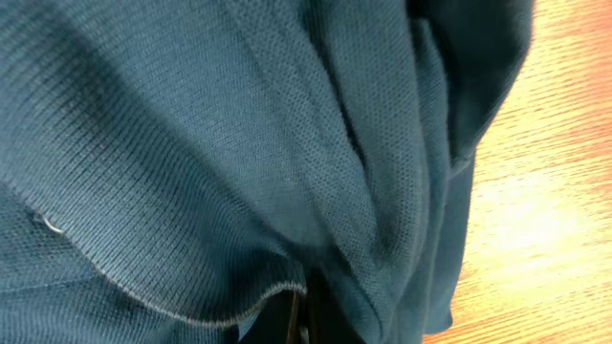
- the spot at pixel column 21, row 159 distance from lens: 7.6 cm
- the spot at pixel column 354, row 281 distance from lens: 11.3 cm
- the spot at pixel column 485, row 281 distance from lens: 20.0 cm
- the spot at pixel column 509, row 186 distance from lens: 18.1 cm
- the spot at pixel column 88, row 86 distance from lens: 7.9 cm
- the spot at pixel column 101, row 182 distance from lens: 8.0 cm
